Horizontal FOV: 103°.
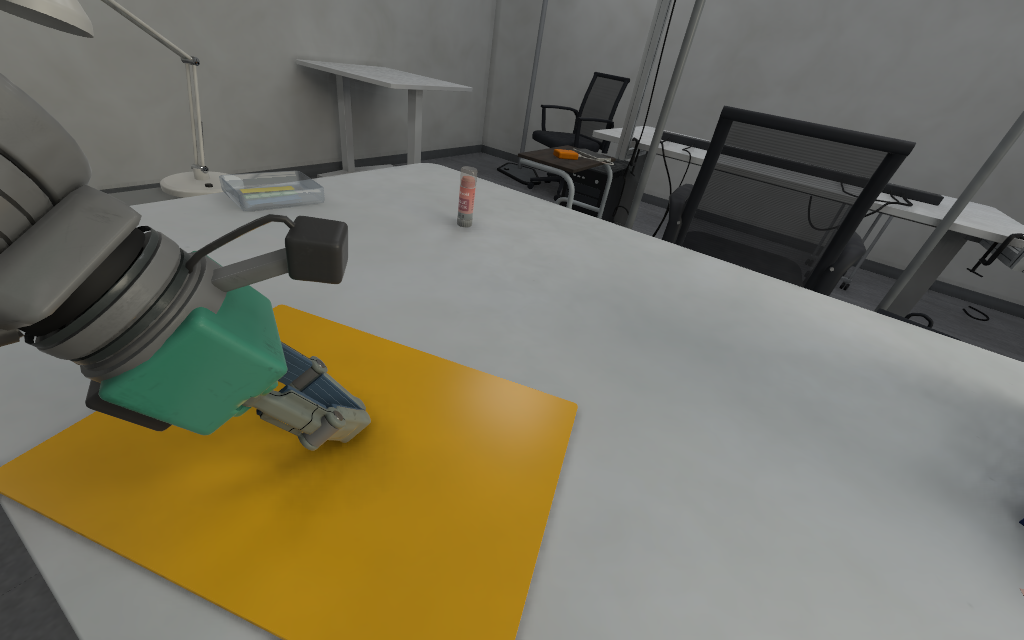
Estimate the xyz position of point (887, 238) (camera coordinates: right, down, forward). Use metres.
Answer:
(2.793, -0.606, 3.048)

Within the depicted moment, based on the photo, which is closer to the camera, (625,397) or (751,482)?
(751,482)

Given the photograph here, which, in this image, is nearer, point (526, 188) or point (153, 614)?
point (153, 614)

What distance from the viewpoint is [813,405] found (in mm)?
409

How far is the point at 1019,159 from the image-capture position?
2562 mm

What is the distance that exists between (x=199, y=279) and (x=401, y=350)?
20.7cm

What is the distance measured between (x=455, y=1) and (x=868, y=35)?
3.08 metres

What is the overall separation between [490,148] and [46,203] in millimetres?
4796

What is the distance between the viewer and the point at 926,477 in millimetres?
349

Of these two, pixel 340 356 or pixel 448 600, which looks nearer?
pixel 448 600

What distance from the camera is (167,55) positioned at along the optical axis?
2.15 m

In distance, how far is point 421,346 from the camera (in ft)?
1.29

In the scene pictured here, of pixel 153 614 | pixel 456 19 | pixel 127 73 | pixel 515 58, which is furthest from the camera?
pixel 515 58

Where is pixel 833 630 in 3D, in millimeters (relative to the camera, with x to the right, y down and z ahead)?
(185, 178, 235)

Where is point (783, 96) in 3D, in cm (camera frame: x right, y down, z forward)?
(202.4, -166.6, 305.4)

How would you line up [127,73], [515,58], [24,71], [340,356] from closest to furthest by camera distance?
[340,356], [24,71], [127,73], [515,58]

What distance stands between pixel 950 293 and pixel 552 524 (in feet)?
13.67

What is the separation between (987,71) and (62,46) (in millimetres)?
4971

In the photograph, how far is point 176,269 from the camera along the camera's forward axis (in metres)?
0.18

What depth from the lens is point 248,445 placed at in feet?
0.90

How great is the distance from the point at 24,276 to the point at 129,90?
2.87 metres

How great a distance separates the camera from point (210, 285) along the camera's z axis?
185 millimetres

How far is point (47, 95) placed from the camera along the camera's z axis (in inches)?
73.46
